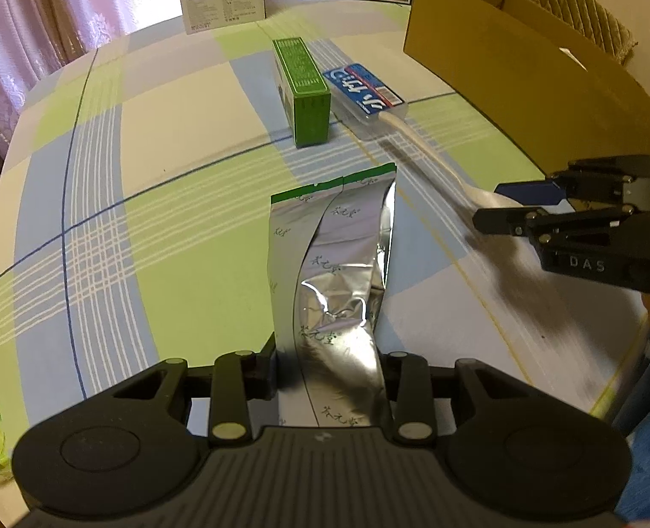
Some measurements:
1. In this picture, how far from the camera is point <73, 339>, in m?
0.184
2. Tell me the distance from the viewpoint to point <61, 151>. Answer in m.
0.265
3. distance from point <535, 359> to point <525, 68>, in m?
0.273
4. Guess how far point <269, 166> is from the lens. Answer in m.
0.261
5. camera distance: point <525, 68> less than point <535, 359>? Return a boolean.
False
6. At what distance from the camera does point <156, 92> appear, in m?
0.308
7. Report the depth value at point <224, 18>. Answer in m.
0.377
